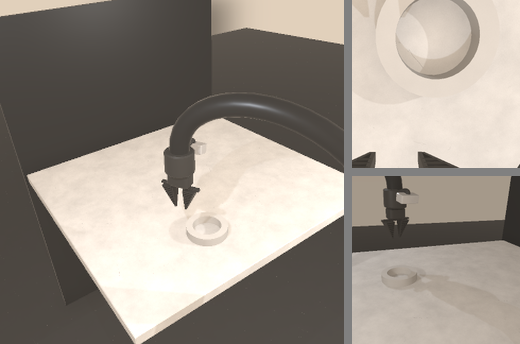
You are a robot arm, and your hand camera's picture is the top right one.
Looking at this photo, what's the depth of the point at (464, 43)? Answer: 238 millimeters
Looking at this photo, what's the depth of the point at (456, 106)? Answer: 251 millimeters
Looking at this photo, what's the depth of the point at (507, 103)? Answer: 260 millimeters
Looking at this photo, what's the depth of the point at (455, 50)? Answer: 238 millimeters
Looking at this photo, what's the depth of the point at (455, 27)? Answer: 233 millimeters
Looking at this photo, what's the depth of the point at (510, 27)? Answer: 243 millimeters
